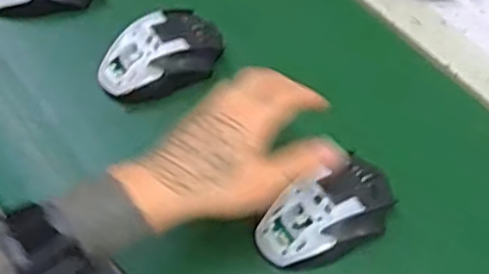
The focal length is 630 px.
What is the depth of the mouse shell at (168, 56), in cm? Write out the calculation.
Endpoints: (97, 82), (218, 29)
Physical size ≈ 12.3 cm
Size in the image = √((218 - 97)² + (82 - 29)²) = 132 px
Distance = focal length · physical size / size in the image = 630 · 12.3 / 132 = 58.7 cm
